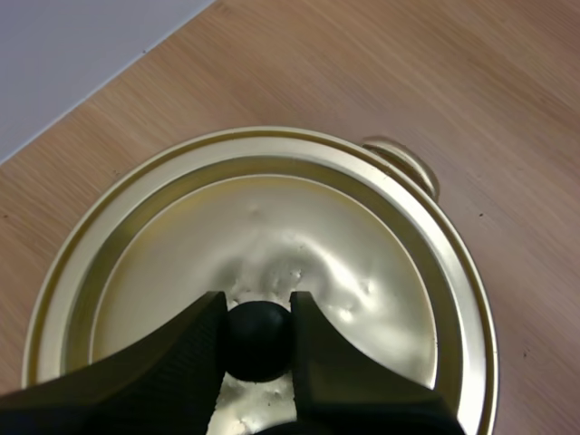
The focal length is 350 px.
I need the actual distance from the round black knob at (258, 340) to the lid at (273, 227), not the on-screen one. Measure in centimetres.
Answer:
5.5
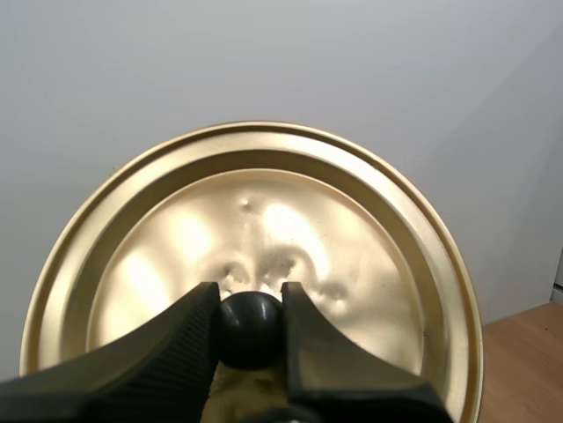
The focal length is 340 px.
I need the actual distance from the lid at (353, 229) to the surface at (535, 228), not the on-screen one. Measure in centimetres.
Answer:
66.0
